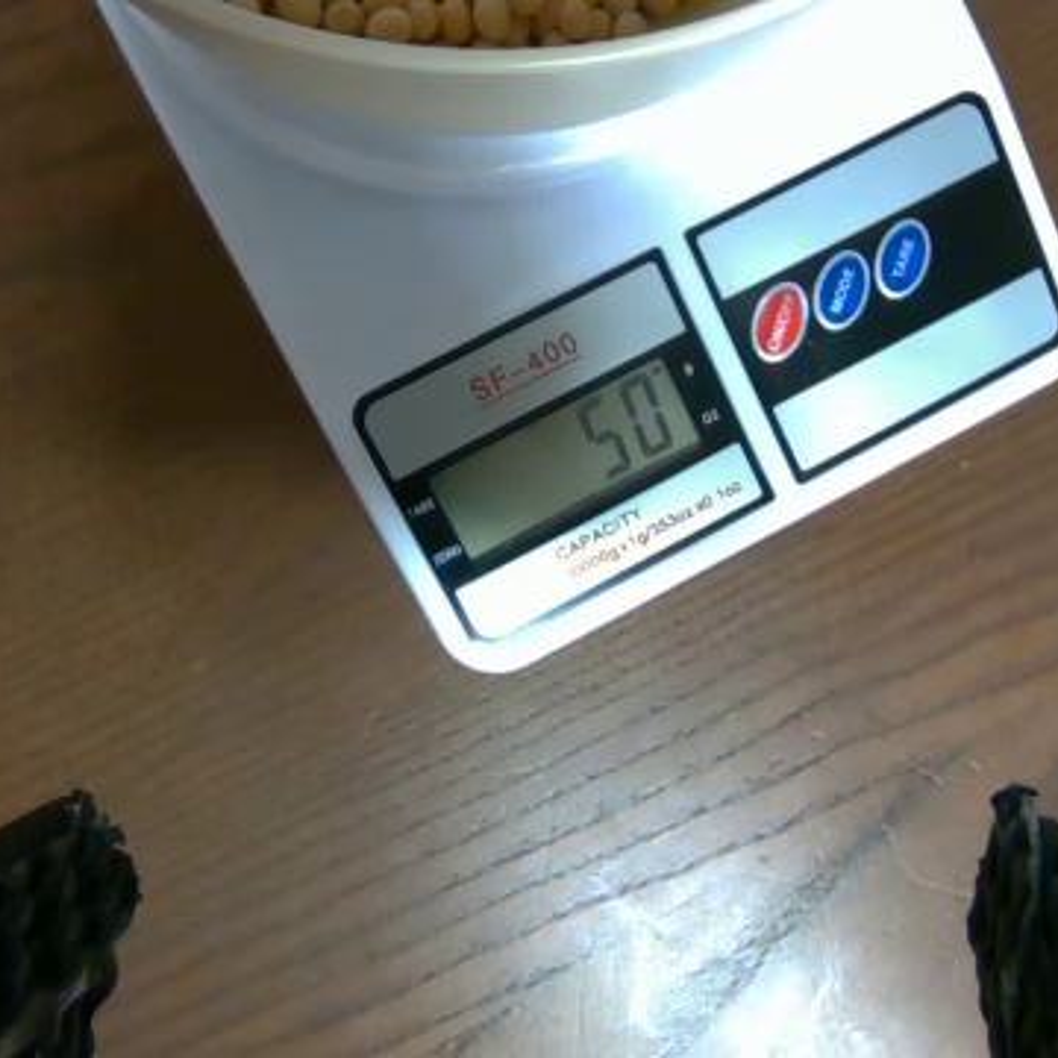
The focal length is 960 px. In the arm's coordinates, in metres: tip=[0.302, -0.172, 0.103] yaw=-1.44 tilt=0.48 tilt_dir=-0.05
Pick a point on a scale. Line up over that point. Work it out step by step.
Scale: at (642, 321)
Where the gripper would land: (502, 695)
Gap right in the image ≈ 0.025 m
Gap up in the image ≈ 0.076 m
Image right, in the arm's axes = (cos(yaw), sin(yaw)) = (cos(-1.44), sin(-1.44)) = (0.130, -0.991)
Image up, in the arm's axes = (-sin(yaw), cos(yaw)) = (0.991, 0.130)
Move = gap right · image right + gap up · image up = 0.025 · (0.130, -0.991) + 0.076 · (0.991, 0.130) = (0.079, -0.015) m
Goal = tip + move = (0.302, -0.172) + (0.079, -0.015) = (0.381, -0.187) m
Distance to move = √(0.079² + (-0.015)²) = 0.080 m
Lined up before moving (within 0.02 m)? 0.080 ≥ 0.02, so no
